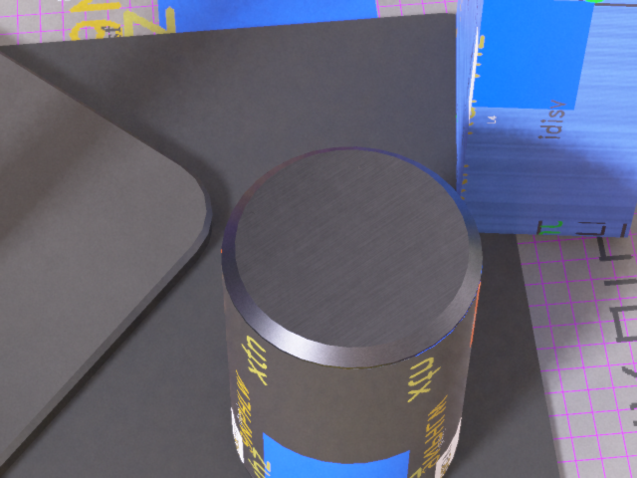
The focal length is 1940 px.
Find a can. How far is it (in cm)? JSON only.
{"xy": [349, 317], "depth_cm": 53.4}
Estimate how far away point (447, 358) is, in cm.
55.0
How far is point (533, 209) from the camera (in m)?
0.666
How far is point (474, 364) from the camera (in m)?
0.652
